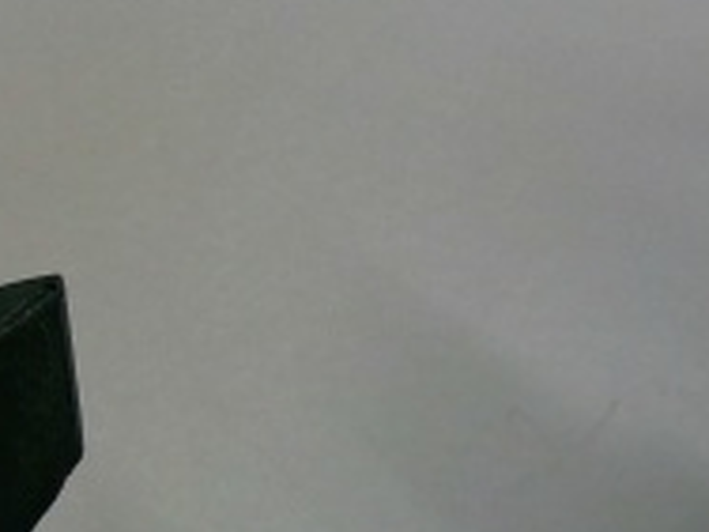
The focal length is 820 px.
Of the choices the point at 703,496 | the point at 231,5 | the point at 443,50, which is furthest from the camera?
the point at 231,5

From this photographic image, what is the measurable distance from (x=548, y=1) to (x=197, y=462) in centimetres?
14.0

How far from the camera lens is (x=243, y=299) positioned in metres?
0.17

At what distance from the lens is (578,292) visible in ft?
0.51

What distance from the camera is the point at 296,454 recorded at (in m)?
0.15

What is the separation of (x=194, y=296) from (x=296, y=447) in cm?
4.6

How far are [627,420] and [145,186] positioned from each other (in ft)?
0.42

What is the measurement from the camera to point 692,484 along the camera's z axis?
0.420 feet

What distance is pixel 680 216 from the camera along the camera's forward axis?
158 millimetres

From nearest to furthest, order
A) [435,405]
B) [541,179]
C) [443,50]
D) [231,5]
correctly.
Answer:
[435,405], [541,179], [443,50], [231,5]

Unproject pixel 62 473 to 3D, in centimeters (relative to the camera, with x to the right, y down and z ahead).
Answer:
(-3.2, 2.2, 9.1)

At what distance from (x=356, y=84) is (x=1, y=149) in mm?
102

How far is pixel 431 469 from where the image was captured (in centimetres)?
14.2

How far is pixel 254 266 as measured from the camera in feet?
0.59

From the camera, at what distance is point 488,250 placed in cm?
16.5

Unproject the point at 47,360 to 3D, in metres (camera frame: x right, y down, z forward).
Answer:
(-0.032, 0.010, 0.088)

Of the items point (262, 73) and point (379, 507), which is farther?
point (262, 73)

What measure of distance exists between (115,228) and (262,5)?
0.08 metres

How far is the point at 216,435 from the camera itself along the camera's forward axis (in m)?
0.16

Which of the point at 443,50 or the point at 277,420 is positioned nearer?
the point at 277,420

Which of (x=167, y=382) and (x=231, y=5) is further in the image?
(x=231, y=5)

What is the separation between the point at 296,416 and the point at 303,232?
0.147 feet

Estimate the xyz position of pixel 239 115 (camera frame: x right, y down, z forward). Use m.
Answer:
(-0.029, -0.039, 0.212)
